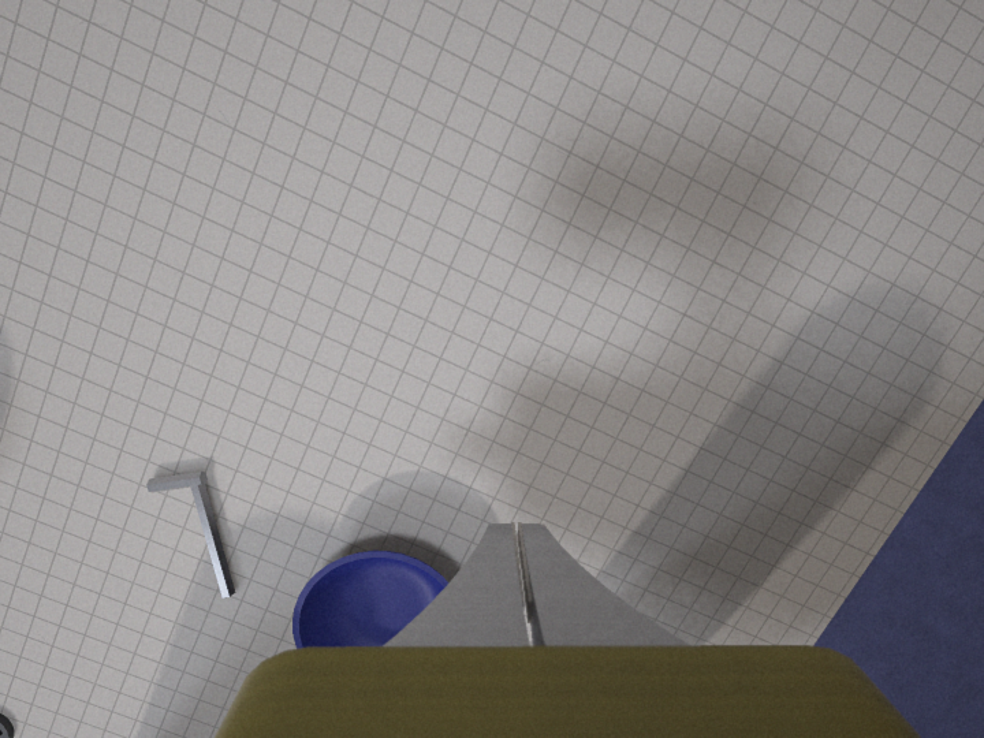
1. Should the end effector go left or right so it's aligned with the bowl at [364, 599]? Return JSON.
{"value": "left"}
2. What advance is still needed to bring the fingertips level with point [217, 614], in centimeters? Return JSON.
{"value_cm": 11.3}
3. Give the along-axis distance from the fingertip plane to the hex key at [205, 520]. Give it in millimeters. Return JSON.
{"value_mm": 108}
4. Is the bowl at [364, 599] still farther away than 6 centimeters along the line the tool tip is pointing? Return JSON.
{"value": true}
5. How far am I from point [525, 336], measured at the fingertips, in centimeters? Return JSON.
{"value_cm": 11.7}
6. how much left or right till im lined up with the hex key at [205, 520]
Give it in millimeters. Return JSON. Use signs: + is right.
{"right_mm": -134}
